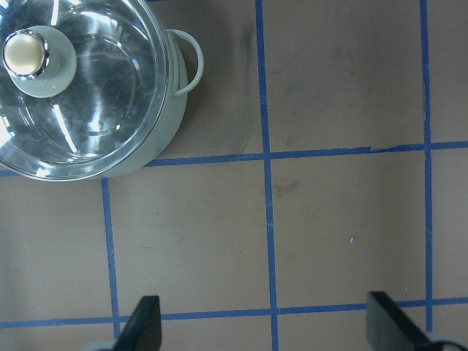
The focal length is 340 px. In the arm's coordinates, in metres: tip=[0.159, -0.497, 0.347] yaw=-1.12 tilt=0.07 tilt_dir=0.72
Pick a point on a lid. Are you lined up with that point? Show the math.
Lid: at (104, 83)
Going straight down, the gripper lands at: (249, 208)
Error right in the picture ≈ -0.159 m
Error up in the picture ≈ 0.159 m
Picture right, in the arm's axes = (cos(yaw), sin(yaw)) = (cos(-1.12), sin(-1.12)) = (0.436, -0.900)
Picture up, in the arm's axes = (-sin(yaw), cos(yaw)) = (0.900, 0.436)
Move = error right · picture right + error up · picture up = -0.159 · (0.436, -0.900) + 0.159 · (0.900, 0.436) = (0.074, 0.212) m
New position = tip + move = (0.159, -0.497) + (0.074, 0.212) = (0.233, -0.285) m
Distance to move = √(0.074² + 0.212²) = 0.225 m
Lined up (within 0.02 m)? 0.225 ≥ 0.02, so no
